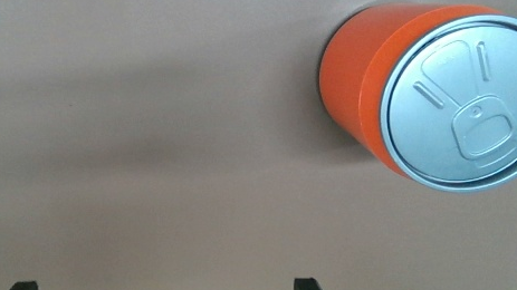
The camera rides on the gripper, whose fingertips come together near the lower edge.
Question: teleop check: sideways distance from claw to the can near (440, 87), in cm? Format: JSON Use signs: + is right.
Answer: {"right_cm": 23.2}

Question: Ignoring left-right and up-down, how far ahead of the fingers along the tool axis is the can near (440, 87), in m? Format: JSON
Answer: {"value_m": 0.228}

